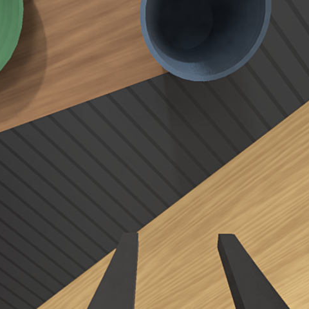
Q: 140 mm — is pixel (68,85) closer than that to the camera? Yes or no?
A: No
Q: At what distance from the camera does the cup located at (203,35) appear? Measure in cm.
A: 25.7 cm
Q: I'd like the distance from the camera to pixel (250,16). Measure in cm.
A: 18.4 cm
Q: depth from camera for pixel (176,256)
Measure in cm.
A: 113.9 cm
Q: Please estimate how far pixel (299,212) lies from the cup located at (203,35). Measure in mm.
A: 987 mm
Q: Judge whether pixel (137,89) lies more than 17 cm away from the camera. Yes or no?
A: Yes
